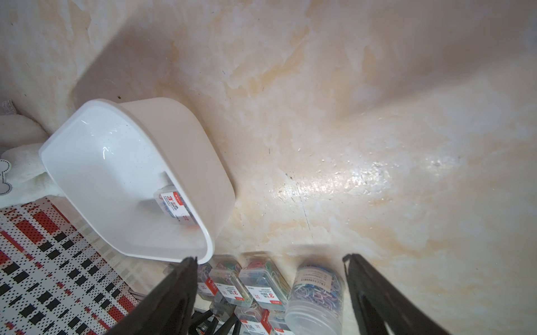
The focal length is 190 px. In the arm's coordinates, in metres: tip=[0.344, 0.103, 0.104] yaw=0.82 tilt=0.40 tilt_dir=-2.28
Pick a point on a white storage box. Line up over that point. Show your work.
White storage box: at (116, 162)
Spot straight below the gripper: (311, 176)
Gap right in the image: about -0.297 m
Gap up in the image: about -0.042 m, after correcting for the viewing angle (in raw pixels, the point is above the landing spot)
Image right, in the arm's axes = (cos(yaw), sin(yaw)) = (cos(0.82), sin(0.82)) = (0.682, 0.731)
Image up, in the arm's axes = (-sin(yaw), cos(yaw)) = (-0.731, 0.682)
Move = gap right * image right + gap up * image up = -0.297 * (0.682, 0.731) + (-0.042) * (-0.731, 0.682) = (-0.172, -0.246) m
New position = tip + move = (0.344, 0.103) + (-0.172, -0.246) = (0.172, -0.143) m
Length of the move = sqrt((-0.172)^2 + (-0.246)^2) = 0.300 m
Lined up before the move (within 0.02 m)? 0.300 >= 0.02, so no
